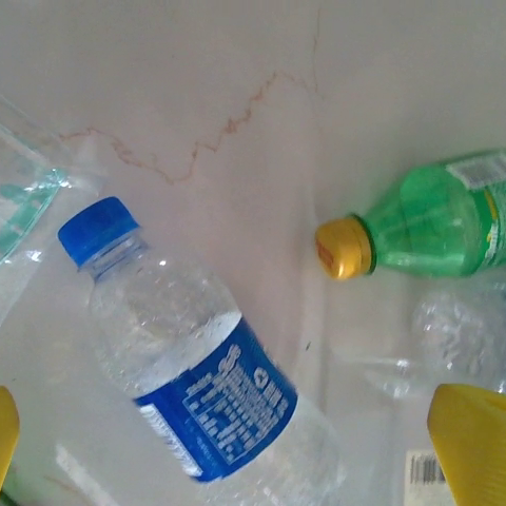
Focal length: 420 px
To centre the green bottle @ (463, 215) in a zoomed-in view, which direction should the image itself be dragged, left or right?
1. left 2. right
1
If the barcode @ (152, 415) and the green bottle @ (463, 215) were swept leftward together in the camera's view, which of the barcode or the green bottle @ (463, 215) would be at the back, liable to be bumped from behind?
1. the green bottle 2. the barcode
1
Hooking the barcode and towing it rightward across the picture would take it which way, toward the centre or away from the centre?
1. away from the centre 2. toward the centre
2
